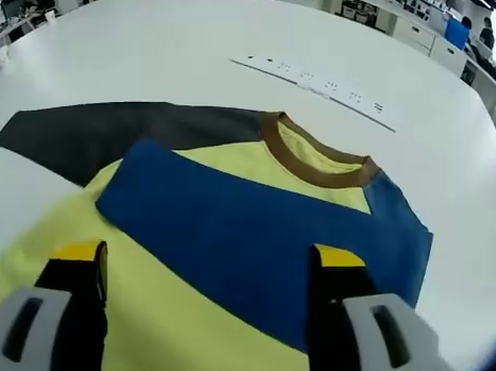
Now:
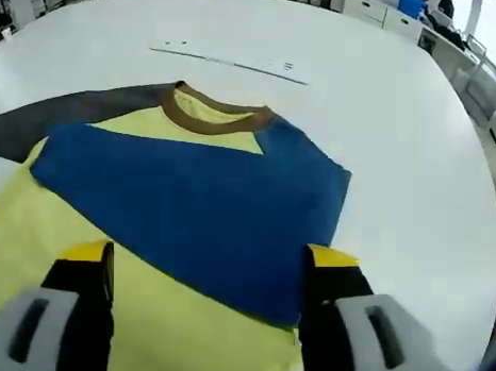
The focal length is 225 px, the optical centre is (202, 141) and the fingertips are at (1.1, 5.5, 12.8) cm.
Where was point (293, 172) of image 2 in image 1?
[394, 237]
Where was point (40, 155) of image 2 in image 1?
[111, 185]
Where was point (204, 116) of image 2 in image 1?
[315, 162]
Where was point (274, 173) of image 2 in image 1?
[380, 237]
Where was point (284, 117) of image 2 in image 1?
[383, 170]
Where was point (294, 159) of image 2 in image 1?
[395, 222]
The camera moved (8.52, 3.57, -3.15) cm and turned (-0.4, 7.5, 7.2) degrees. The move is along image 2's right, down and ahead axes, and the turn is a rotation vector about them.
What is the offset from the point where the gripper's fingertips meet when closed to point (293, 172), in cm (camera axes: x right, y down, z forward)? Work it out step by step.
In image 1: (394, 237)
Lens distortion: too large to triangulate
Estimated depth ≈ 19.3 cm
Right of the camera ≈ 8.3 cm
Down from the camera ≈ 2.8 cm
Offset = (right, down, depth) − fingertips = (8.3, 2.8, 19.3) − (1.1, 5.5, 12.8) = (7.2, -2.7, 6.5) cm
Between the fingers? no
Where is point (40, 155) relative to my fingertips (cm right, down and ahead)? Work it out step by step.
In image 1: (111, 185)
Lens distortion: noticeable, but triangulation still works here
Without the rotation = (111, 185) rotated by (0.4, -7.5, -7.2) degrees = (82, 200)
Parallax in y = 200 − 155 = 45 px
Pixels from centre = 200 − 141 = 59 px
Depth = (focal length × move down − pixels from centre × move ahead) ÷ parallax = (225 × 3.57 − 59 × (-3.15)) ÷ 45 = (803.25 − (-185.85)) ÷ 45 = 989.1 ÷ 45 = 22.0 cm
Right of the camera ≈ -19.5 cm
Down from the camera ≈ 1.7 cm
Offset = (right, down, depth) − fingertips = (-19.5, 1.7, 22.0) − (1.1, 5.5, 12.8) = (-20.6, -3.8, 9.2) cm
Between the fingers? no
